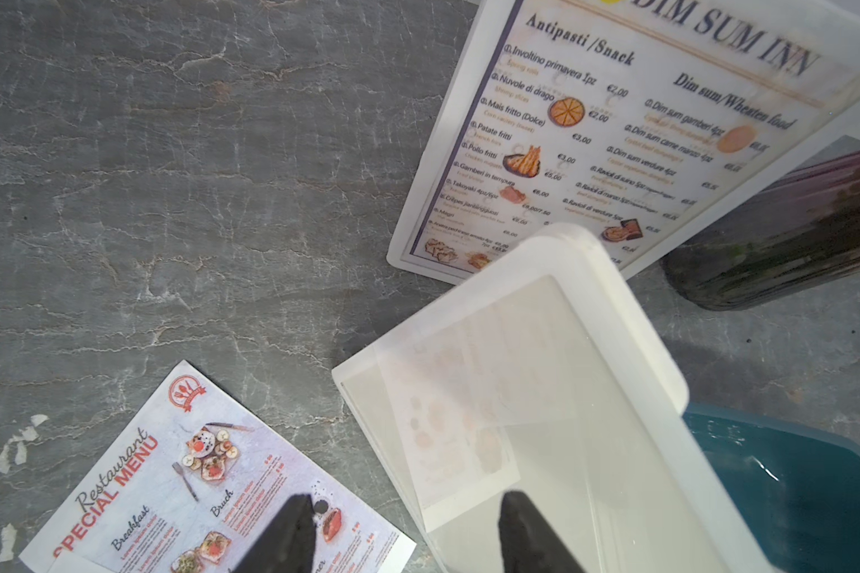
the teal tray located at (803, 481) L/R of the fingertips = Right
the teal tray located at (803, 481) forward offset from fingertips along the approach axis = 16.0 cm
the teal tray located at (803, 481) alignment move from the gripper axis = 34.6 cm right; 18.5 cm down
